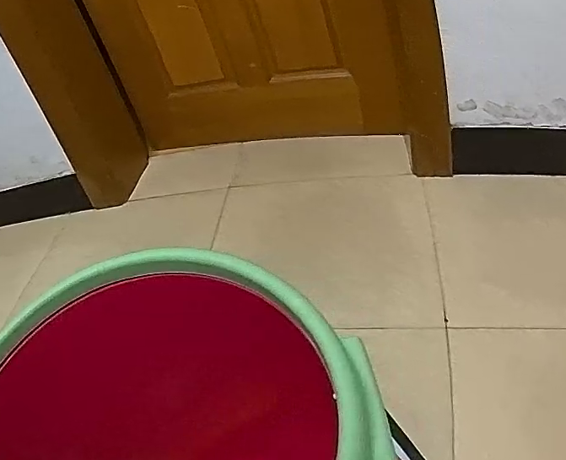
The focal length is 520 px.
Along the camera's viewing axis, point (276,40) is 1.337 meters out.
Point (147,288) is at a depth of 0.296 meters.
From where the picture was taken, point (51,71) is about 1.172 meters away.
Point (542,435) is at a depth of 0.704 meters.
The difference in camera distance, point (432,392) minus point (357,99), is -0.603 meters.
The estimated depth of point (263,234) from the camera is 1.195 meters.
